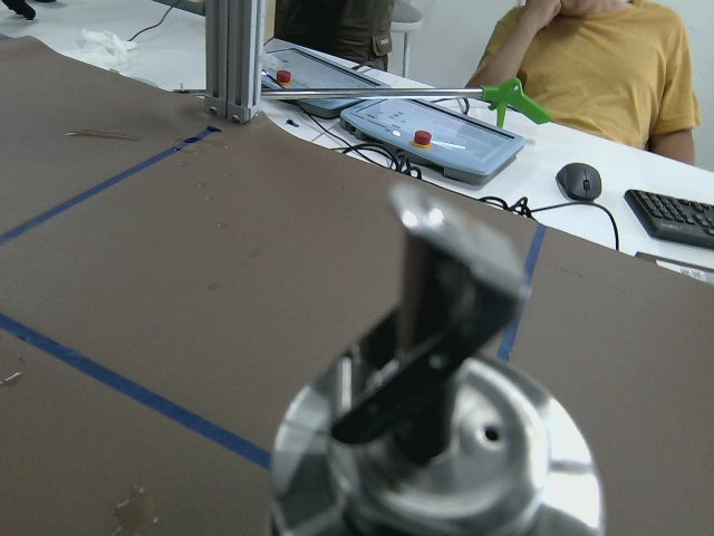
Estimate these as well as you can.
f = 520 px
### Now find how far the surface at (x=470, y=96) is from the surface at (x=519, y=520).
~94.5 centimeters.

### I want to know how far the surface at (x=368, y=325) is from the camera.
~40.7 centimeters.

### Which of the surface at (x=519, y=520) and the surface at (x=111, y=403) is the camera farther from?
The surface at (x=111, y=403).

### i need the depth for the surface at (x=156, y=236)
~45.0 centimeters.

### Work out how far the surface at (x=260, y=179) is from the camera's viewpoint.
~55.7 centimeters.

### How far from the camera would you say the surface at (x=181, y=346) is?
~35.8 centimeters.

